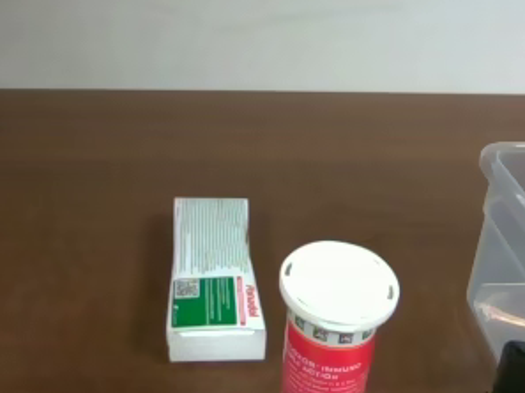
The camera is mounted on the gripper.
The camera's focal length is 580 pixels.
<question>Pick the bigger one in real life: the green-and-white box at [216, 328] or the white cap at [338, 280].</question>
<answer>the green-and-white box</answer>
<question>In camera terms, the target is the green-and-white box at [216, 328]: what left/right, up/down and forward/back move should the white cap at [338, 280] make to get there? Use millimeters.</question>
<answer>35 mm to the left, then 49 mm down, then 131 mm forward</answer>
